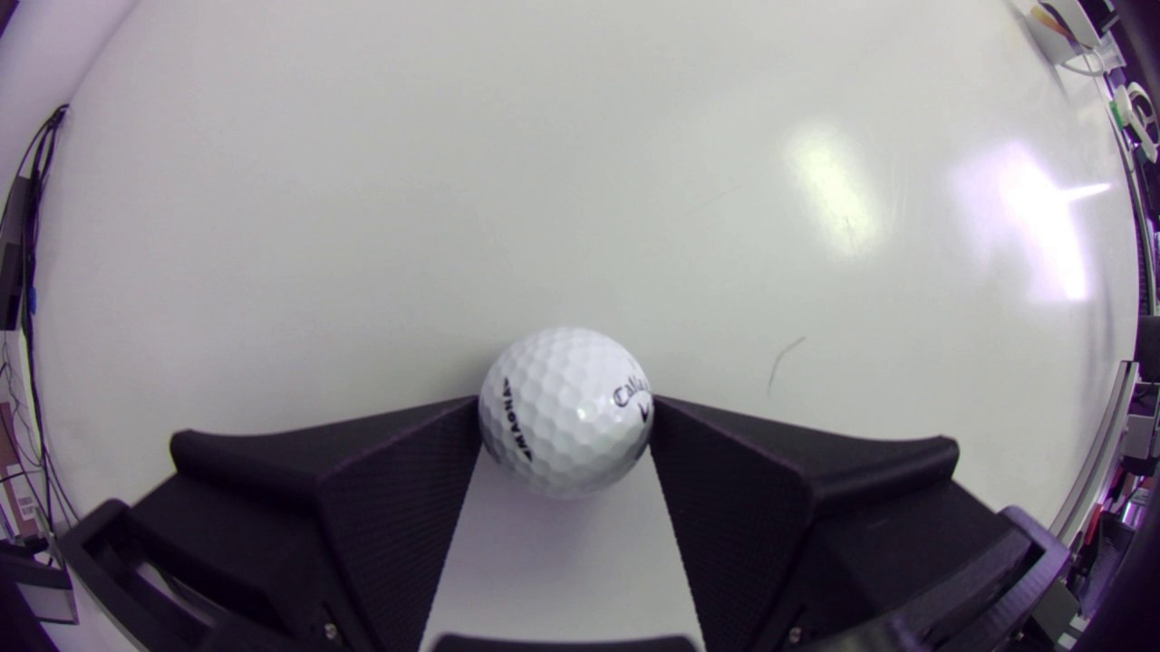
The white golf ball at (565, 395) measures 49 mm across.
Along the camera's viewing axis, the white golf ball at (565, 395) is 105 mm out.
